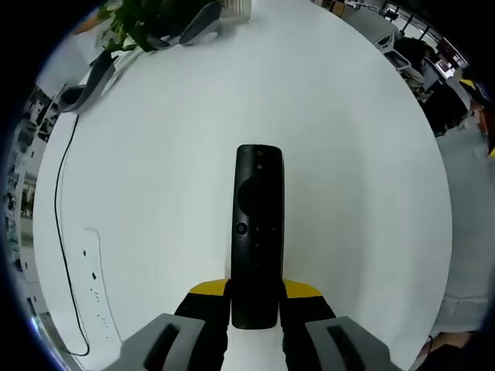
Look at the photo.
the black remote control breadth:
3 centimeters.
